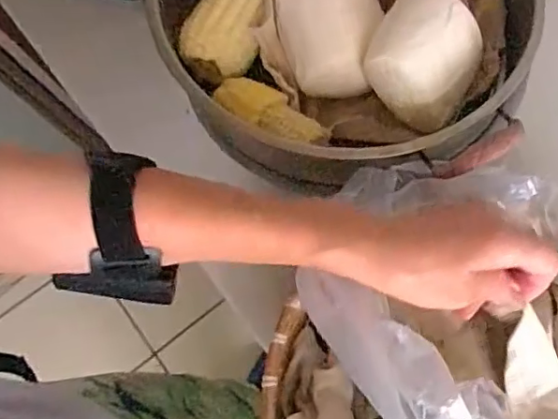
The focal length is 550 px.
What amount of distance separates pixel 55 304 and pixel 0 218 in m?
1.106

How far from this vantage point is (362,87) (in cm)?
46.9

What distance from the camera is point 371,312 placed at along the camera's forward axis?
1.109 ft

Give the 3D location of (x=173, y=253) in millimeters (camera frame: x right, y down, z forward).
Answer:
(-55, 25, 340)

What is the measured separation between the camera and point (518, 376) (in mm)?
374

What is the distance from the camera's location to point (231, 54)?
474 millimetres

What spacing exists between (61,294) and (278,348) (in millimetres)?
1054

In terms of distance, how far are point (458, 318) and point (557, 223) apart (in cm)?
11.1

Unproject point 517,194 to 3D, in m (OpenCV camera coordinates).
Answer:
(0.183, -0.011, 0.389)

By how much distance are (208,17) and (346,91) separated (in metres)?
0.128

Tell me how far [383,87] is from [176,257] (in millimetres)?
209

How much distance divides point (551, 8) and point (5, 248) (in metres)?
0.577

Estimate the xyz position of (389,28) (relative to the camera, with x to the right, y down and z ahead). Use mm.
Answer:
(89, -144, 421)

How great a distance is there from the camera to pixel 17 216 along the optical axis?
312 millimetres

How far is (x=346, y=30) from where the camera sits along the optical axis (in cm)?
45.8

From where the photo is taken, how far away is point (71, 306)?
136.3 centimetres

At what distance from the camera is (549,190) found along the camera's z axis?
393 mm

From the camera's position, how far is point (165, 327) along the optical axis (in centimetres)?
141.4
